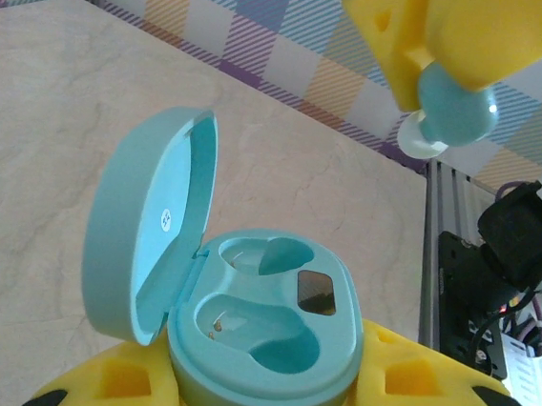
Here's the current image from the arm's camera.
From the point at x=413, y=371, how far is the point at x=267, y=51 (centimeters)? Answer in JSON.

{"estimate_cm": 69.5}

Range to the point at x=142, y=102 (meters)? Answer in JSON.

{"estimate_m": 0.508}

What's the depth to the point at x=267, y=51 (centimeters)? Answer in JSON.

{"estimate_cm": 69.0}

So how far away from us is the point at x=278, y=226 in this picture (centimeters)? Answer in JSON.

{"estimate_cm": 43.0}

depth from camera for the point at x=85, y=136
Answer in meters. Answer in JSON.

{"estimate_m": 0.424}

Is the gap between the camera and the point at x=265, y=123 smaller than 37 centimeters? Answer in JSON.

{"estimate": false}

